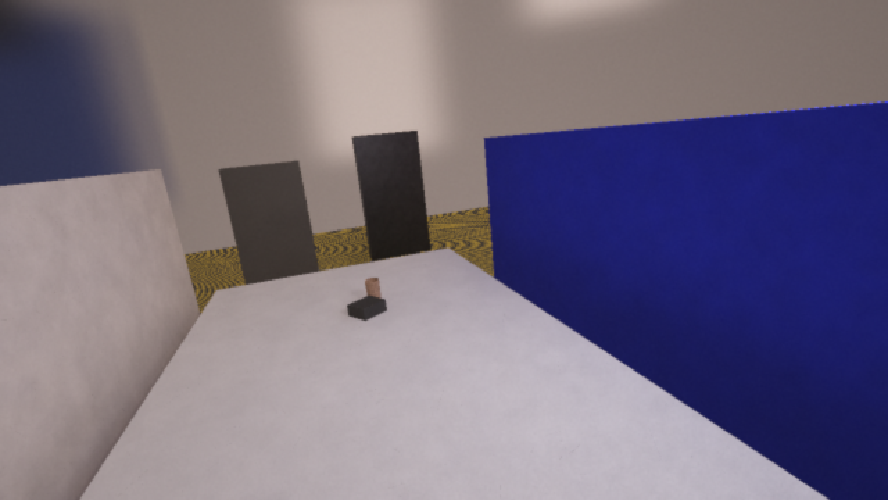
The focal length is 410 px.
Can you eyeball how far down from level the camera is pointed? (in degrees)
15 degrees
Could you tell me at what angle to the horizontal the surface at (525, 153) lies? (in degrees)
90 degrees
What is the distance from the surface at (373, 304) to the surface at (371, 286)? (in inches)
3 in
